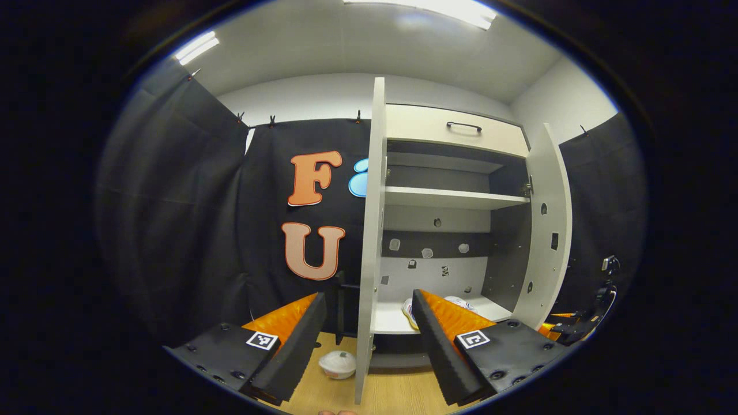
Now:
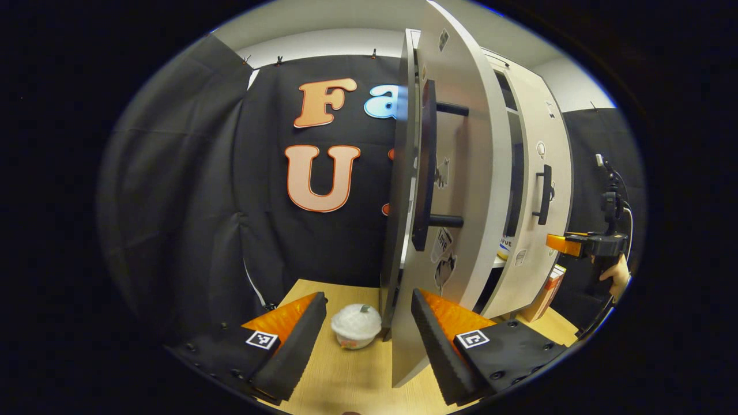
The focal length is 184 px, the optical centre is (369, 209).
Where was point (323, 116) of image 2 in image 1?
[312, 195]
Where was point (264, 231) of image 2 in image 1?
[267, 290]
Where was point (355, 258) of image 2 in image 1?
[344, 316]
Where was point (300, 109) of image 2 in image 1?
[293, 185]
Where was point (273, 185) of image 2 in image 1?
[273, 252]
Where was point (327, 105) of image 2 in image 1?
[316, 183]
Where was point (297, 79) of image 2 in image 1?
[289, 147]
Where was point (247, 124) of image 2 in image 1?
[248, 195]
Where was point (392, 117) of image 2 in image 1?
hidden
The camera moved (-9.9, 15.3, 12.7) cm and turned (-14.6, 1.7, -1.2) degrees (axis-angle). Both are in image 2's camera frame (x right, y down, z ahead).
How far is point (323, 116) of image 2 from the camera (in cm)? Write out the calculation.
Match in image 1: (312, 195)
Lens distortion: too large to triangulate
Estimated depth ≈ 69.6 cm
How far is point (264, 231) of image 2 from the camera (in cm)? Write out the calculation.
Match in image 1: (267, 290)
Lens distortion: too large to triangulate
Estimated depth ≈ 75.7 cm
